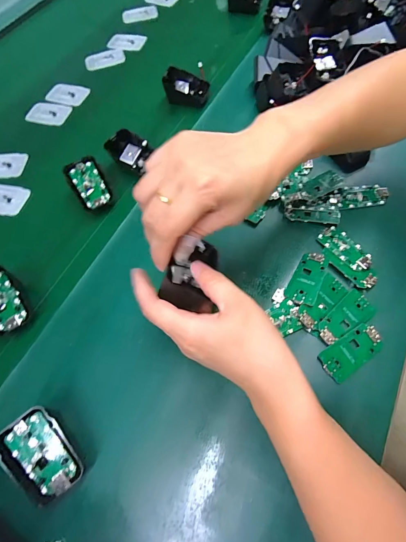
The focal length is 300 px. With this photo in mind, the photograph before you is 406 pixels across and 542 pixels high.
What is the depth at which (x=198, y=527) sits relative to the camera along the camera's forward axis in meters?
0.249

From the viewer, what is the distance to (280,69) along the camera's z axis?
37.4cm

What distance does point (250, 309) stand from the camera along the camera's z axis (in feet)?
0.676

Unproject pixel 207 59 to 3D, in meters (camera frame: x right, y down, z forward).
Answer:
(0.011, -0.414, 0.562)

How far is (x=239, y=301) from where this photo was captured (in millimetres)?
210

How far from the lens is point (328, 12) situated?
380 mm

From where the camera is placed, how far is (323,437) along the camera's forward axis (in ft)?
0.614

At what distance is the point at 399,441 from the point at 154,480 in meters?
0.231

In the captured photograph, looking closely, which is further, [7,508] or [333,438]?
[7,508]

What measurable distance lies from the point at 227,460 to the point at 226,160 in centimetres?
24.7

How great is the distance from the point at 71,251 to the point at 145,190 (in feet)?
0.761

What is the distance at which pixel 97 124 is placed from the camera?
60.5 centimetres

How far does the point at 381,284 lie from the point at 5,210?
0.481m

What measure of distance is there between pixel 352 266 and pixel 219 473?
234 mm

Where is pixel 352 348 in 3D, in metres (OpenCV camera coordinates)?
(0.146, 0.074, 0.278)

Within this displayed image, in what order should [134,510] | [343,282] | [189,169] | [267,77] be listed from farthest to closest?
[267,77], [343,282], [134,510], [189,169]

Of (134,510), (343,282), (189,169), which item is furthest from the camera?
(343,282)

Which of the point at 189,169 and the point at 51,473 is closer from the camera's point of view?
the point at 189,169

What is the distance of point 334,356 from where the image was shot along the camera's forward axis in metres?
0.277

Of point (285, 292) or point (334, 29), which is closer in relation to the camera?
point (285, 292)

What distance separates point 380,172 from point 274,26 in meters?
0.356

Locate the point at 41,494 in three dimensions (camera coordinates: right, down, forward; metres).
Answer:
(-0.125, 0.175, 0.257)

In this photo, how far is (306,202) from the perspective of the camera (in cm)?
34.8
